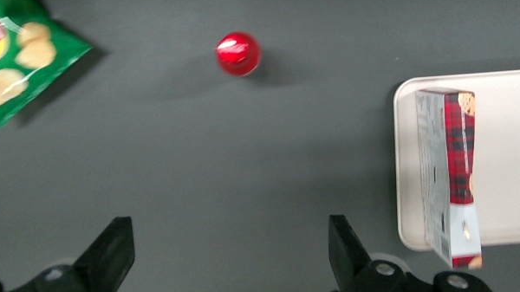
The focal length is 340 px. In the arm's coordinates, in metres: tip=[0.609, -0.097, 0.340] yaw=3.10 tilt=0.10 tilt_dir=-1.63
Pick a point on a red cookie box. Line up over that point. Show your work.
Red cookie box: pixel (447, 174)
Going straight down, the gripper lands at: (243, 129)
Gap right in the image ≈ 0.253 m
Gap up in the image ≈ -0.047 m
Image right, in the arm's axes = (cos(yaw), sin(yaw)) = (cos(3.10), sin(3.10)) = (-0.999, 0.042)
Image up, in the arm's axes = (-sin(yaw), cos(yaw)) = (-0.042, -0.999)
Move = gap right × image right + gap up × image up = 0.253 × (-0.999, 0.042) + (-0.047) × (-0.042, -0.999) = (-0.251, 0.058) m
Target = tip + move = (0.609, -0.097) + (-0.251, 0.058) = (0.358, -0.039) m
Distance to move = √((-0.251)² + 0.058²) = 0.258 m
Lined up before the move (within 0.02 m)? 0.258 ≥ 0.02, so no
